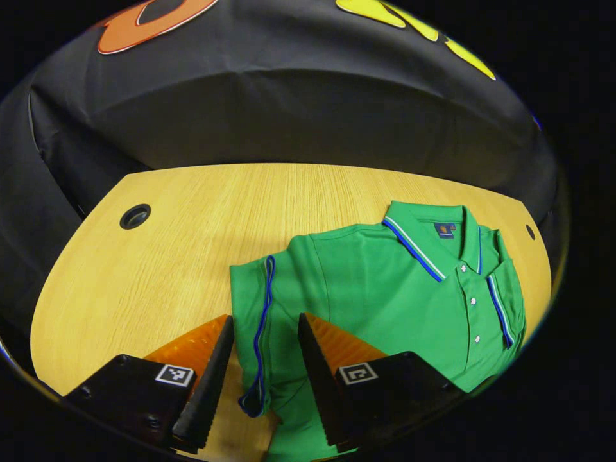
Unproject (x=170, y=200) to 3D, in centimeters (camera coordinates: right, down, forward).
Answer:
(-19.0, -5.1, 23.8)

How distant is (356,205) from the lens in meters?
0.26

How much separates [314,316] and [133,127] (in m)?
0.41

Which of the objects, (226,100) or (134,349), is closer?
(134,349)

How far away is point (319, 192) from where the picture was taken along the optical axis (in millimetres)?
266

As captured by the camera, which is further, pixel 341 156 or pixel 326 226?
pixel 341 156

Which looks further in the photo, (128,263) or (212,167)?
(212,167)

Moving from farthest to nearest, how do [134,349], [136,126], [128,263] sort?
1. [136,126]
2. [128,263]
3. [134,349]

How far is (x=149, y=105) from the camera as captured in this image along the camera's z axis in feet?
0.61

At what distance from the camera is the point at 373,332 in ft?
0.46

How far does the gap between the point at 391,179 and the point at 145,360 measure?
36.6cm

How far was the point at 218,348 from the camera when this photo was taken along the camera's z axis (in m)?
0.09

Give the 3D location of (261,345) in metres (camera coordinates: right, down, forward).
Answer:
(-0.030, 0.097, 0.128)

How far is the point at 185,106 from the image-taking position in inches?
8.21

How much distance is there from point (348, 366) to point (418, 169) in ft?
1.18

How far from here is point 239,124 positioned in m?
0.25

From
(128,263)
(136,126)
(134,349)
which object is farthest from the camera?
(136,126)

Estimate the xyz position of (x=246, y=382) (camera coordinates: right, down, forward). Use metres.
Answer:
(-0.037, 0.124, 0.105)

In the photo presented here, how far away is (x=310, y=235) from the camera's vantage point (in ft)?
0.68

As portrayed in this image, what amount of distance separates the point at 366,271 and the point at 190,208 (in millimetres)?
224

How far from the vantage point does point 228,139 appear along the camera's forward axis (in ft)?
0.89

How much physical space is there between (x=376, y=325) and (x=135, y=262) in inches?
9.92

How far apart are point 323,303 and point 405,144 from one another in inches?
11.59
